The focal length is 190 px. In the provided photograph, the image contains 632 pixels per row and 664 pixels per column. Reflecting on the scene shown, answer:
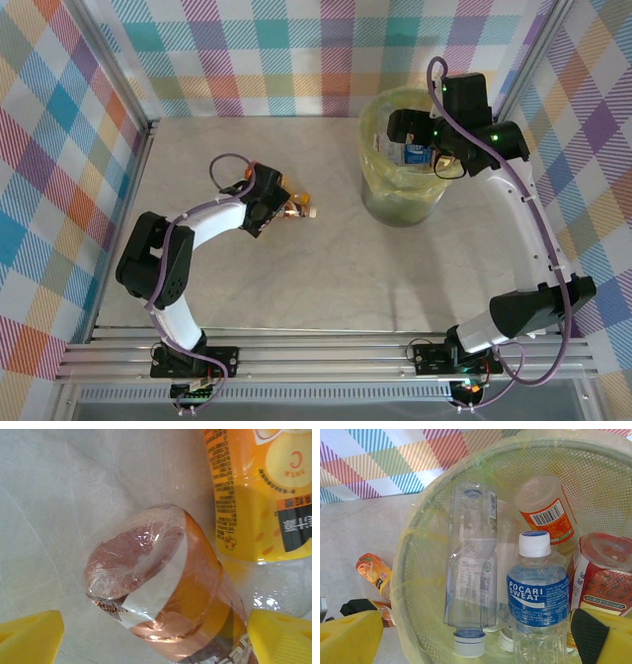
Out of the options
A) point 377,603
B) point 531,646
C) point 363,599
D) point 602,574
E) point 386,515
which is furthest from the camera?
point 386,515

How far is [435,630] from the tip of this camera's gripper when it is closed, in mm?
113

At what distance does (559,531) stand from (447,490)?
0.498 ft

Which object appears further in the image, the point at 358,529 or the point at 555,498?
the point at 358,529

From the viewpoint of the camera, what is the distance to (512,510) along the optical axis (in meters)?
0.252

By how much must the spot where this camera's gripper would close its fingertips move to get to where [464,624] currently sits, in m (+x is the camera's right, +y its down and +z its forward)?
(-0.010, 0.042, 0.098)

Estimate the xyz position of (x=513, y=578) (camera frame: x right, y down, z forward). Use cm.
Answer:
(4.2, 3.2, 20.2)

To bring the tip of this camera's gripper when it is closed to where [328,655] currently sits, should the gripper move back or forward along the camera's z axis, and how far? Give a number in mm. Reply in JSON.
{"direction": "back", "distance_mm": 31}

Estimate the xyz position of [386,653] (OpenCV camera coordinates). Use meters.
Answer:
(-0.206, 0.251, 0.452)

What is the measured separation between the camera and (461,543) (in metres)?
0.218

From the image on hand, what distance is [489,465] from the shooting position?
0.228 m

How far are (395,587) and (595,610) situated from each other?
0.554 feet

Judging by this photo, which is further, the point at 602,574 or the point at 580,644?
the point at 602,574

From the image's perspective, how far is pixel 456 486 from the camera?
23.3 centimetres

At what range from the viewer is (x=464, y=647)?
0.596ft

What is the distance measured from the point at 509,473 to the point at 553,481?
5.4 centimetres

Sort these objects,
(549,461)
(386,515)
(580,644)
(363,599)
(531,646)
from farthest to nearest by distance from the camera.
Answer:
(386,515)
(363,599)
(549,461)
(531,646)
(580,644)

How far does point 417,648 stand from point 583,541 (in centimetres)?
18.9

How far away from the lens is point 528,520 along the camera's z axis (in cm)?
24.1

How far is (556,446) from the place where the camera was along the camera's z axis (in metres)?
0.204

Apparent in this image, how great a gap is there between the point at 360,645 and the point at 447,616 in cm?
12.4

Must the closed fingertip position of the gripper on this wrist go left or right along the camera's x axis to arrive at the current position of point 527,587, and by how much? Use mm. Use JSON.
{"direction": "right", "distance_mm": 51}

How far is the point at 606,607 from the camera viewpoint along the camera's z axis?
17.7 cm

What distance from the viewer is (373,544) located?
23.35 inches

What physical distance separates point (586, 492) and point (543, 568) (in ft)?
0.381

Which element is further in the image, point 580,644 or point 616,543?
point 616,543

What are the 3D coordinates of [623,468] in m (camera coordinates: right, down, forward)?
(0.144, -0.075, 0.182)
